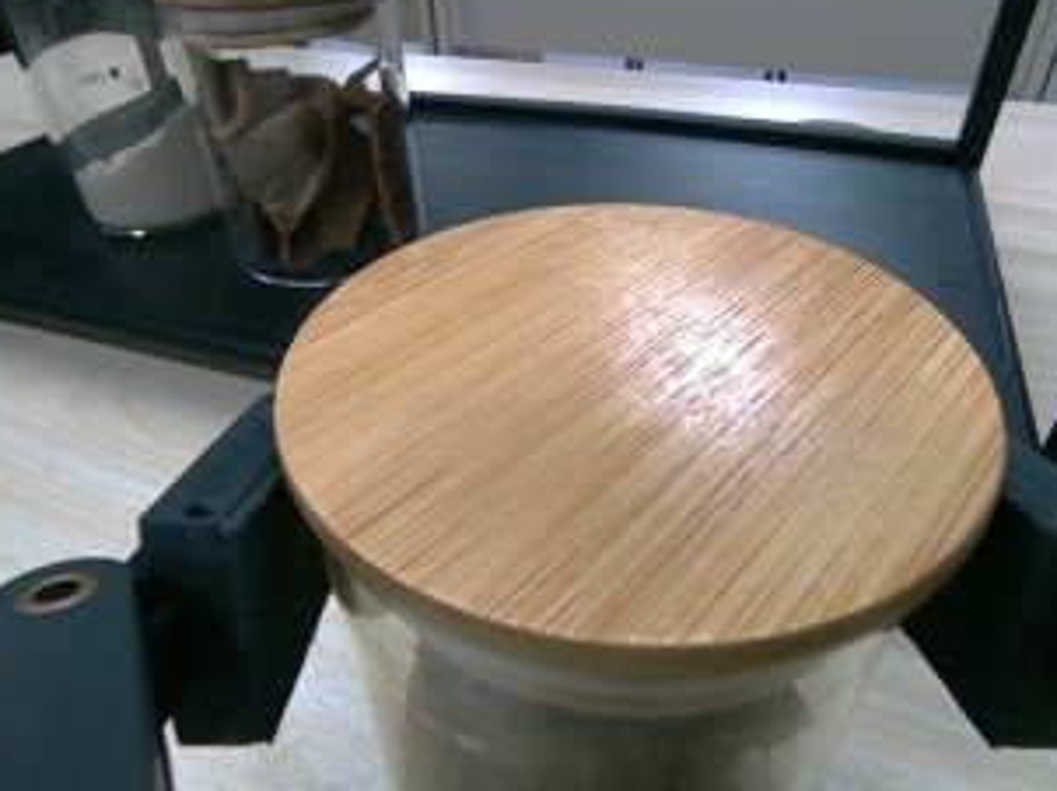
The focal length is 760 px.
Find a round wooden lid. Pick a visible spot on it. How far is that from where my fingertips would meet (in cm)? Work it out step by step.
Where the fingertips would meet: at (591, 415), depth ≈ 11.2 cm
Round wooden lid: at (638, 421), depth ≈ 5.8 cm
Ahead = object depth - fingertip depth = 5.8 - 11.2 = -5.4 cm
Right of the fingertips ≈ -0.1 cm
Down from the fingertips ≈ -0.3 cm
Straight-line distance = sqrt(ahead^2 + right^2 + down^2) = sqrt((-5.4)^2 + (-0.1)^2 + (-0.3)^2) = 5.4 cm
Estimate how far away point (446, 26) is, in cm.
166.0
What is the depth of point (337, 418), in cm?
5.9
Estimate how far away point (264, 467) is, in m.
0.07
